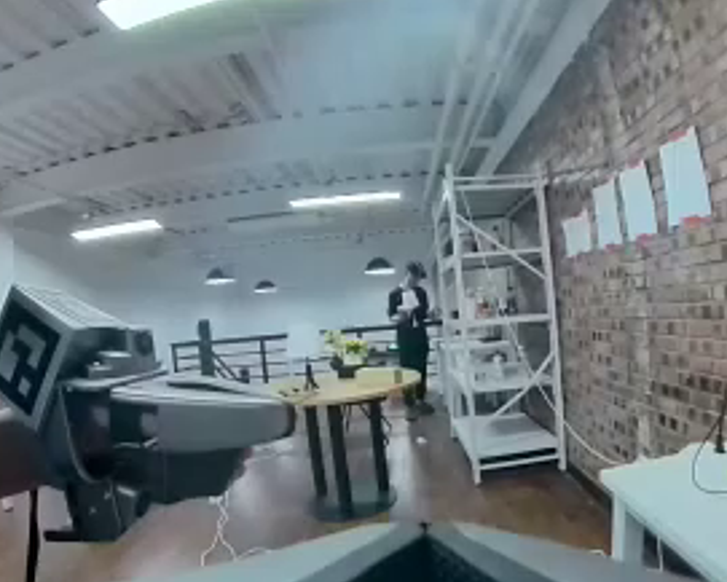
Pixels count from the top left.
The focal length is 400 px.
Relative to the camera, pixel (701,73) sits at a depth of 91 centimeters.
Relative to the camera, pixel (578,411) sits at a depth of 204 centimeters.
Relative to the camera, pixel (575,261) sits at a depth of 202 centimeters.
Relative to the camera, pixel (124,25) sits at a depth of 144 centimeters.
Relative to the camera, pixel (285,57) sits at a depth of 277 centimeters.
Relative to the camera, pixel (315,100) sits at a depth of 343 centimeters.
